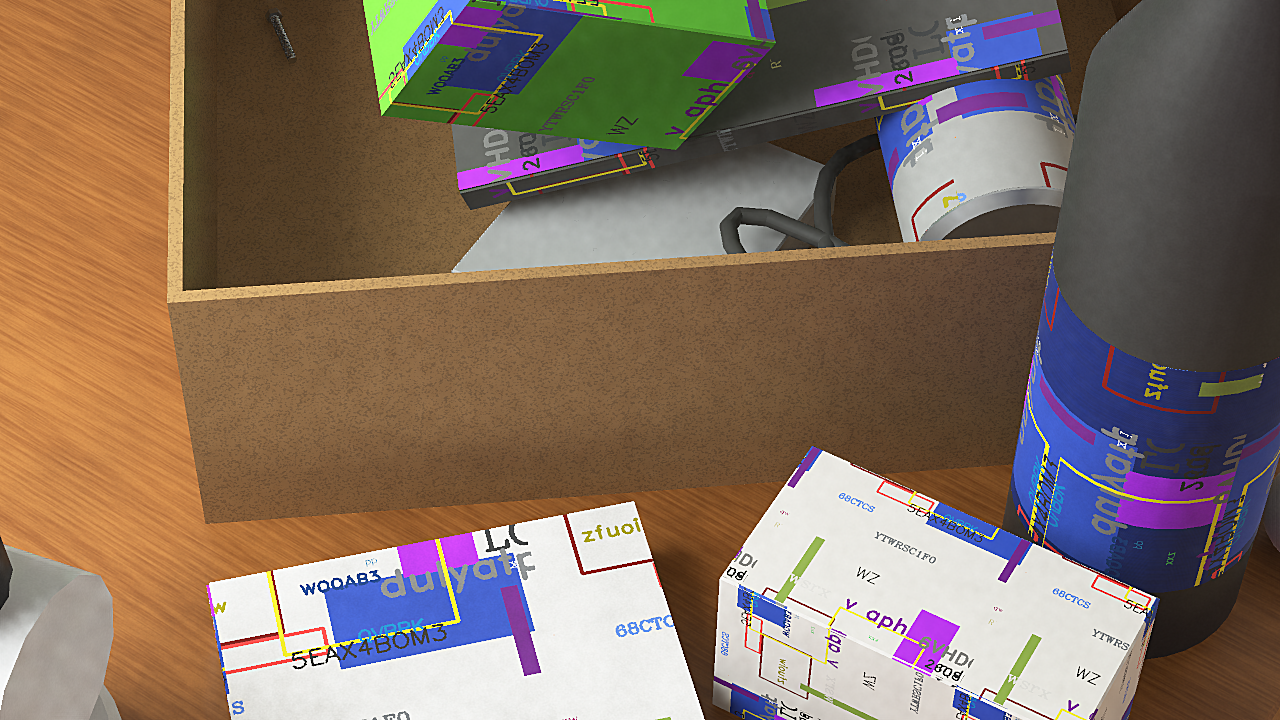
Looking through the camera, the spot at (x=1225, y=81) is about 0.78 m away.
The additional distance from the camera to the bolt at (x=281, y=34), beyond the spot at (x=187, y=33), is 0.15 m.
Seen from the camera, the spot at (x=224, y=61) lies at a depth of 1.16 m.
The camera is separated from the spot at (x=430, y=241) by 1.09 m.
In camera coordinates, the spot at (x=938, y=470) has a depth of 1.02 m.
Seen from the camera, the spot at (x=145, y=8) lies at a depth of 1.18 m.
